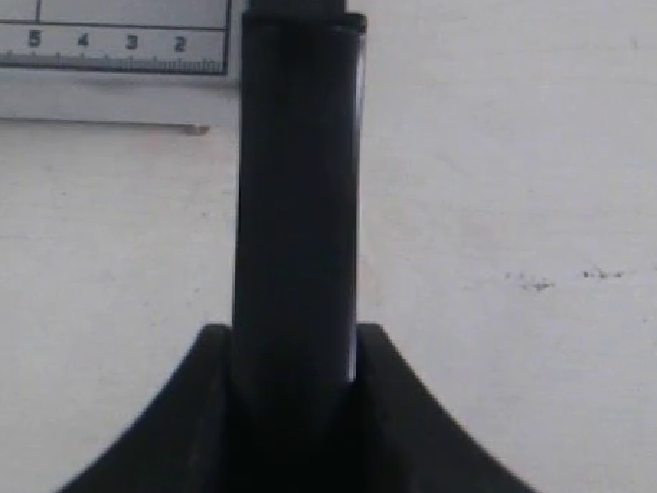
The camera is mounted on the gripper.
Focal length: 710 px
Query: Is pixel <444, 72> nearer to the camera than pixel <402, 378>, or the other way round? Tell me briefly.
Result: Pixel <402, 378>, it seems.
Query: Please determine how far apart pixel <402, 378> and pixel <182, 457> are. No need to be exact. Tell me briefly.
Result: About 3 centimeters, straight-line.
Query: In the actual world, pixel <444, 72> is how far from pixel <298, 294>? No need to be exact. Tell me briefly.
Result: Around 11 centimeters.
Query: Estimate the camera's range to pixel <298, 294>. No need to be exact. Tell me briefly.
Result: Roughly 9 centimeters from the viewpoint.
